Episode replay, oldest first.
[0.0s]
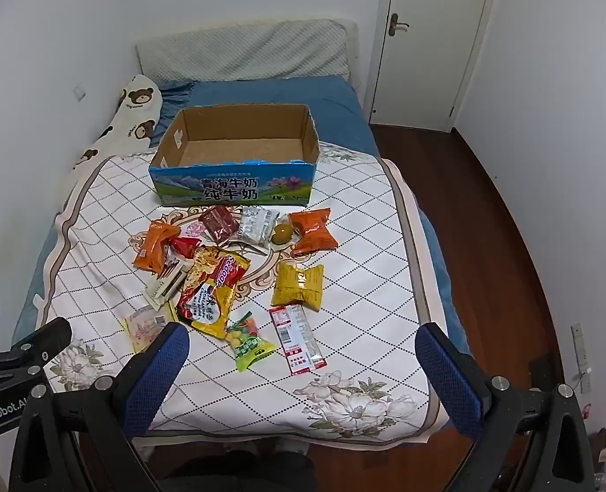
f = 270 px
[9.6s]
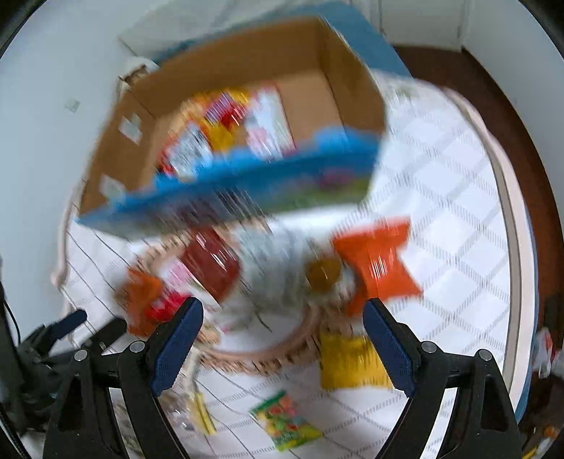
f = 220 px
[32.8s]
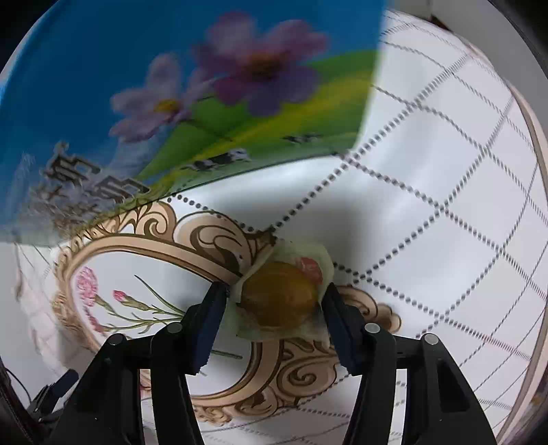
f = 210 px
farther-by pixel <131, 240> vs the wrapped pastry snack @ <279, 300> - 3 centimeters
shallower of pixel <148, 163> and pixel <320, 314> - pixel <148, 163>
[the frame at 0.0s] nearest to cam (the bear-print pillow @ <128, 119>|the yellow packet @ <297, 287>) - the yellow packet
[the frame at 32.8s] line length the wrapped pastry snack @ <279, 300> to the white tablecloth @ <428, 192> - 11 centimeters
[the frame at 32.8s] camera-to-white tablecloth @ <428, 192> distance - 10 centimeters
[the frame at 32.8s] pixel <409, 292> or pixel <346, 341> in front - pixel <346, 341>
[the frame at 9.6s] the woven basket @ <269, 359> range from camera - 24 centimeters
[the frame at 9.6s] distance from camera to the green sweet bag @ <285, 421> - 21 centimeters
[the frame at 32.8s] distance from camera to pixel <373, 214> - 11 centimeters
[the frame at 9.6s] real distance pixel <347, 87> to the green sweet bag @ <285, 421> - 41 centimeters
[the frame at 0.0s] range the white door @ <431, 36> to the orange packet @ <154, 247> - 228 centimeters
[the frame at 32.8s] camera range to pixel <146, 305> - 14 centimeters
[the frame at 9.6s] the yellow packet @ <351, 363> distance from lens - 20 centimeters
